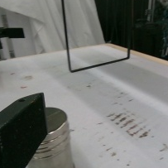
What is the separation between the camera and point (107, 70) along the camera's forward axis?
1.548 ft

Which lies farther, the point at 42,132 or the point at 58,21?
the point at 58,21

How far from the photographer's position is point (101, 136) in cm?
24.5

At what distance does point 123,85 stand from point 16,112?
327 millimetres

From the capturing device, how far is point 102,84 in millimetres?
397

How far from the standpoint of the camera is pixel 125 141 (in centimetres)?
23.1

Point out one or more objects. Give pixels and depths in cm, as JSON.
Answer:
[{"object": "cylinder", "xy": [52, 155], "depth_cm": 15.0}]

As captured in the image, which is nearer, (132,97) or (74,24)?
(132,97)

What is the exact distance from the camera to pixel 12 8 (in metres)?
1.702

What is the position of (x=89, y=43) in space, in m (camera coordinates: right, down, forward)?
(0.074, -0.460, 2.078)

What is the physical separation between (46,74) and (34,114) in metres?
0.394

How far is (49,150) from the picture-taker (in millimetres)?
147

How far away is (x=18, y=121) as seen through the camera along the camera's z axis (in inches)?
2.99

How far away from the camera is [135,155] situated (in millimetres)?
209

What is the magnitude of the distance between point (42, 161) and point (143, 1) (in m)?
2.580

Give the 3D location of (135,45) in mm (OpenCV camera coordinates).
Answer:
(569, -433, 1941)

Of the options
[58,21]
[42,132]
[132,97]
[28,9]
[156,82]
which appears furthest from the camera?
[58,21]

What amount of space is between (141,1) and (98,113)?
2.408m
